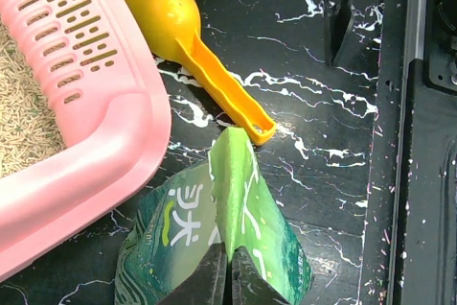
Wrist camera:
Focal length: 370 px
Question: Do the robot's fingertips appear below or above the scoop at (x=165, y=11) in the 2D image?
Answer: Below

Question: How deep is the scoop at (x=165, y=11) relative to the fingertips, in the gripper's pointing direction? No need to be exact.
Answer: Approximately 0.25 metres

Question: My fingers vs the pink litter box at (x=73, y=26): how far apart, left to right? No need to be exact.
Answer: Left by 0.10 metres

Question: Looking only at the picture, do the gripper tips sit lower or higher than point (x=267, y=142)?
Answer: Lower

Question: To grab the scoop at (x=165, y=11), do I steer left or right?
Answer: Left

